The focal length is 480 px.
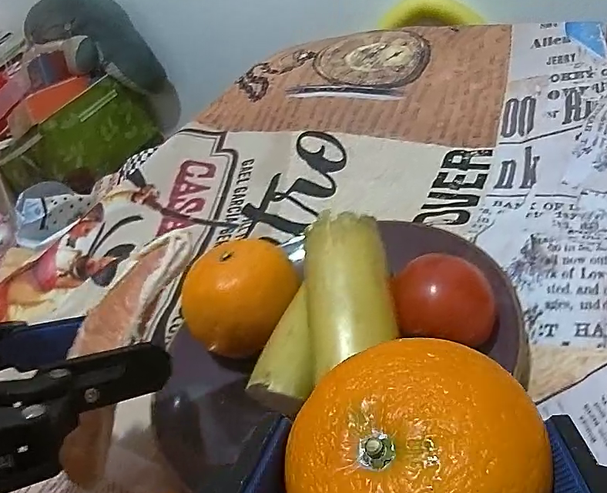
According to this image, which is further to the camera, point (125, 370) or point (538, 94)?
point (538, 94)

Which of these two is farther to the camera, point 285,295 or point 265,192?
point 265,192

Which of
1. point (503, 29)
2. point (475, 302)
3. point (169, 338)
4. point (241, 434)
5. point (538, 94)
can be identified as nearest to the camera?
point (475, 302)

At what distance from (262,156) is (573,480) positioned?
423mm

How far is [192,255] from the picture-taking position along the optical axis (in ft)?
1.241

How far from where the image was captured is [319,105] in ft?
1.561

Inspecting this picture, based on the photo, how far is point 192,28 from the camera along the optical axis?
140.7 centimetres

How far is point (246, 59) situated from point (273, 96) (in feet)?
3.356

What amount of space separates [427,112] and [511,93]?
85mm

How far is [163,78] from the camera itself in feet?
5.035

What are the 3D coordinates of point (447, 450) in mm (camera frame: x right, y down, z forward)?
(26, 39, 81)

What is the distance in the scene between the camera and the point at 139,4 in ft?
4.588

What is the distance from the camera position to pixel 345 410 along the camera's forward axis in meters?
0.095

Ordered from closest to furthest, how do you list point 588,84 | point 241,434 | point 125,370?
1. point 125,370
2. point 241,434
3. point 588,84

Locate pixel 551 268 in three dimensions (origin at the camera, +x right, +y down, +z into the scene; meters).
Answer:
(0.136, 0.010, 0.237)

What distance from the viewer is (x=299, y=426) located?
10.2cm

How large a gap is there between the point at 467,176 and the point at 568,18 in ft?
3.213

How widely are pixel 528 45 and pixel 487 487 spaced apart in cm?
50.0

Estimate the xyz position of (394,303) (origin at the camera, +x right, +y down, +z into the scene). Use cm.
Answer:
(3.8, 2.4, 19.7)

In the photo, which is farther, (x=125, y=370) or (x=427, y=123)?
(x=427, y=123)

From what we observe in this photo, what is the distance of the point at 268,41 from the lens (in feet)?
4.466

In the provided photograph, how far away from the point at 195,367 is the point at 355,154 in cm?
24.8

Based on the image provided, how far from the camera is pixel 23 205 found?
67.5 centimetres
